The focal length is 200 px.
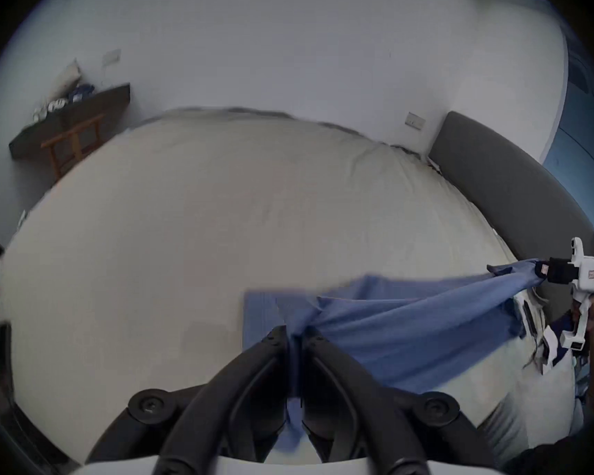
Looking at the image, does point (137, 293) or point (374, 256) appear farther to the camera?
point (374, 256)

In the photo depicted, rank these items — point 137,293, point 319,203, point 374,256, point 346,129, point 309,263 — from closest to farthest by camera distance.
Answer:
point 137,293 < point 309,263 < point 374,256 < point 319,203 < point 346,129

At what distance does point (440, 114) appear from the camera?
3.493 feet

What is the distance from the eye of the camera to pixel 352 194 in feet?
1.657

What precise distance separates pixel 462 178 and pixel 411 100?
649 mm

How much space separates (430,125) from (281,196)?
4.958 ft

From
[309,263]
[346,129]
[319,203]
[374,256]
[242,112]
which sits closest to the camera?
[309,263]

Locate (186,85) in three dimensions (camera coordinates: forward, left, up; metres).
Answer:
(0.861, 0.681, 0.962)

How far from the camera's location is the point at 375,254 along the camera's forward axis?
0.358 metres

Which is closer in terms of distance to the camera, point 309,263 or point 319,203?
point 309,263

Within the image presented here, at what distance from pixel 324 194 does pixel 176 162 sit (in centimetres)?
40.6

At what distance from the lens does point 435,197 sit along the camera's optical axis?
0.710m

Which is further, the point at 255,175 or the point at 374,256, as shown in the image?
the point at 255,175

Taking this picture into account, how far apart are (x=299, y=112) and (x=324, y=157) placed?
690 millimetres

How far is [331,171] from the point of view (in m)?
0.578

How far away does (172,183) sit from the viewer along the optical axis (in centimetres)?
37.8

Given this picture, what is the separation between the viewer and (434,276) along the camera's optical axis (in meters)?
0.355

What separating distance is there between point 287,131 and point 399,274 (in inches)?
30.52

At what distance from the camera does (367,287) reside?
0.944ft

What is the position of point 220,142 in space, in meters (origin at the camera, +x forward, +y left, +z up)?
(0.585, 0.255, 0.322)

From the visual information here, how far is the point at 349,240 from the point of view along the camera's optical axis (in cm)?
36.8

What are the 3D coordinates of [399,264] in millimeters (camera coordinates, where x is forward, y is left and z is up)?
(354, -203, -52)

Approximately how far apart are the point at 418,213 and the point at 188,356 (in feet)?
2.135
